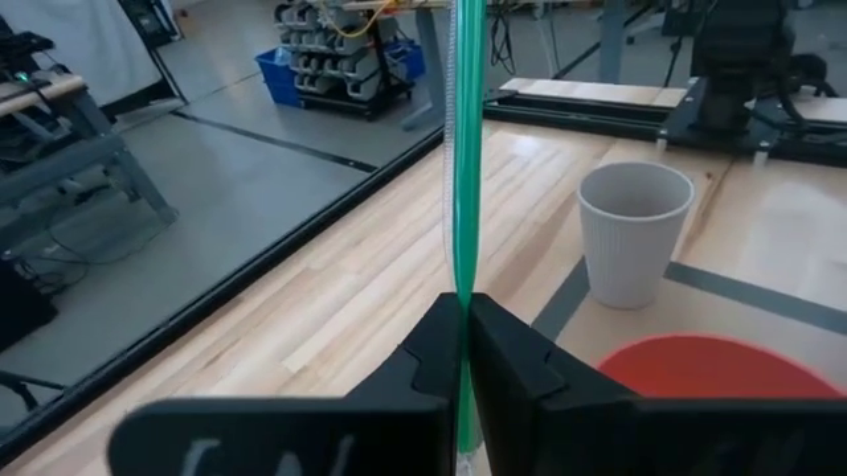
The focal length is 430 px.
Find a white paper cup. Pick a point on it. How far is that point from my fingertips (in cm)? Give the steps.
Where the fingertips would meet: at (466, 317), depth ≈ 11.0 cm
White paper cup: at (637, 193), depth ≈ 36.4 cm
Ahead = object depth - fingertip depth = 36.4 - 11.0 = 25.4 cm
Right of the fingertips ≈ 16.9 cm
Down from the fingertips ≈ -6.1 cm
Distance = √(ahead² + right² + down²) = √(25.4² + 16.9² + (-6.1)²) = 31.1 cm
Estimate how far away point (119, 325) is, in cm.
190.0
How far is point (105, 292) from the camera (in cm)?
211.4
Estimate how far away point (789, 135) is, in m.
0.495
